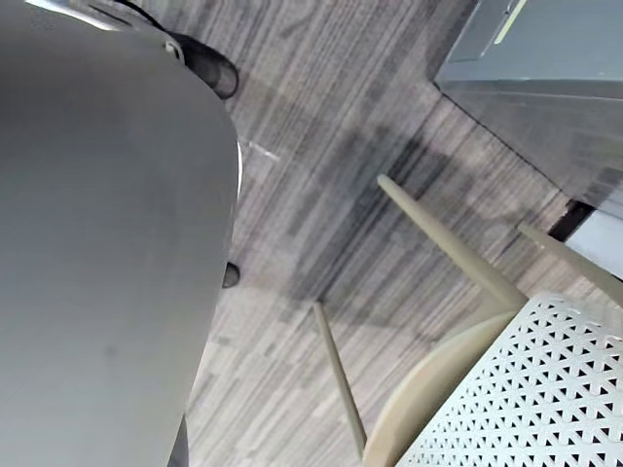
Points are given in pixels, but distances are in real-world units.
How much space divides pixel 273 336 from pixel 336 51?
2.397ft

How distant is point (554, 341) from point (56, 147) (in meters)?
0.393

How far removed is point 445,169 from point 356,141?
0.771 feet

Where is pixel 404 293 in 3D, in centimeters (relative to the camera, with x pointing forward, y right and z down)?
(87.2, 24.8, 15.8)

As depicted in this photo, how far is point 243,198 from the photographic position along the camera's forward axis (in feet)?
2.225

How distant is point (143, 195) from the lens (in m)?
0.137

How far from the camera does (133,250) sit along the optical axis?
0.128 meters

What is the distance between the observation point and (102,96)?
0.136 metres

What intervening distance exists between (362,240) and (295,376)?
0.514m

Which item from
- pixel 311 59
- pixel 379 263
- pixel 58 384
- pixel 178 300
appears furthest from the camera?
pixel 379 263

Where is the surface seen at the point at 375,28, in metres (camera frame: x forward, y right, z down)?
(0.567, 0.103, -0.404)

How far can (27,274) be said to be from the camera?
10.0 centimetres

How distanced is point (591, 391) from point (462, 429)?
0.473 feet

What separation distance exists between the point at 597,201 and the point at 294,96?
0.678 metres

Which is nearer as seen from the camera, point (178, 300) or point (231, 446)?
point (178, 300)

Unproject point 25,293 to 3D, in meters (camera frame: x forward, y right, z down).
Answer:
(0.099, -0.100, 0.018)

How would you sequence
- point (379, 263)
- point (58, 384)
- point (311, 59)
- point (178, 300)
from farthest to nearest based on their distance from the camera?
1. point (379, 263)
2. point (311, 59)
3. point (178, 300)
4. point (58, 384)

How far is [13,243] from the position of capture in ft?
0.321

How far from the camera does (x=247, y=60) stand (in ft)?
1.832

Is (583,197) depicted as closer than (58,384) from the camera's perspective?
No

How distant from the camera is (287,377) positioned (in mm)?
951

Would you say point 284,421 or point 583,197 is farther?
point 284,421

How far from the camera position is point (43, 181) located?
0.107 metres
